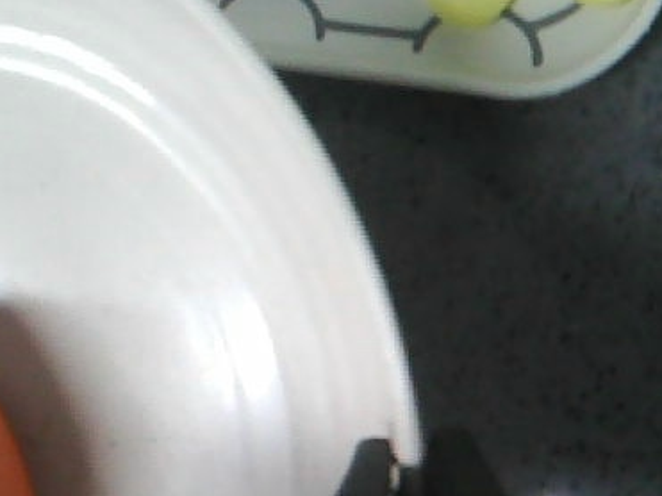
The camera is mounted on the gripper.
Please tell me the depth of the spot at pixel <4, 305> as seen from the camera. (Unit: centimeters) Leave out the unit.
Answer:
15.2
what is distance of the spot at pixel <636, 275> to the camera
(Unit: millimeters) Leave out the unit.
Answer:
203
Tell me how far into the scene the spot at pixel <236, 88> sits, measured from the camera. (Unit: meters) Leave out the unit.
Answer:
0.125
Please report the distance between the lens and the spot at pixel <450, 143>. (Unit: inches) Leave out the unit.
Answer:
8.7
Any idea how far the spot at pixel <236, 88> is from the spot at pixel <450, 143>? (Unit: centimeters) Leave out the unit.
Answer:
10.5
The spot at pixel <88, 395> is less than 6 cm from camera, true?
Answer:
No.
